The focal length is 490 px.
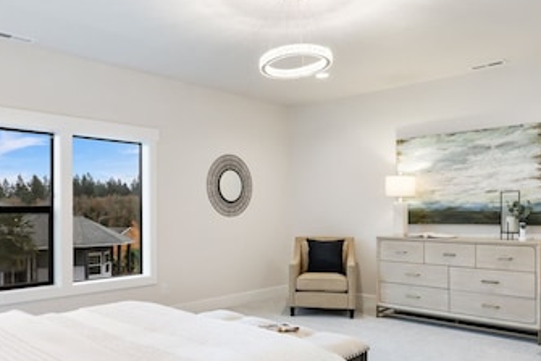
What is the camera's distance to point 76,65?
182 inches

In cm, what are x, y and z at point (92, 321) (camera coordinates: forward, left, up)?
(239, 90, -71)

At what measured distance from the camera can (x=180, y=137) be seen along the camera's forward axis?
547 centimetres

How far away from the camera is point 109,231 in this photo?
4.98 metres

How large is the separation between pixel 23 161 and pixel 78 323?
2.59m

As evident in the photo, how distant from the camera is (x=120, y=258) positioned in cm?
503

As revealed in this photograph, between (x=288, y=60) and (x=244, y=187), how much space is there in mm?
2014

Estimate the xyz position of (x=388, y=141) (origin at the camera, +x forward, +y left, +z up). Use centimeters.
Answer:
(593, -139, 46)

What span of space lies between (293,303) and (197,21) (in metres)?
3.17

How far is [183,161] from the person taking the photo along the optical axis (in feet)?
18.0

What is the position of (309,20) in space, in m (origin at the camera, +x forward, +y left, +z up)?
(3.79, -0.28, 1.20)

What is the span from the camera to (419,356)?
3.91 metres

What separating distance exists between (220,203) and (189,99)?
1.28m

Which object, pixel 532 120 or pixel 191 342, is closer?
pixel 191 342

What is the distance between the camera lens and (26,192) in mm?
4368

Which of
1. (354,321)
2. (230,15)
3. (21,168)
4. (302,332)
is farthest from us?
(354,321)

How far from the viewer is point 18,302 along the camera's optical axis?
4.07 m

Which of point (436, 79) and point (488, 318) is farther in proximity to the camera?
point (436, 79)

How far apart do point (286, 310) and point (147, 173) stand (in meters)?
2.20

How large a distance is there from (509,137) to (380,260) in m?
1.79

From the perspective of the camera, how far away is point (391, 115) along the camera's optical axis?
5923 mm

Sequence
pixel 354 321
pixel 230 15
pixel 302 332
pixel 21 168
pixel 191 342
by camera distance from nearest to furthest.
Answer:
1. pixel 191 342
2. pixel 302 332
3. pixel 230 15
4. pixel 21 168
5. pixel 354 321

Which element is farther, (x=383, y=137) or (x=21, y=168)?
(x=383, y=137)
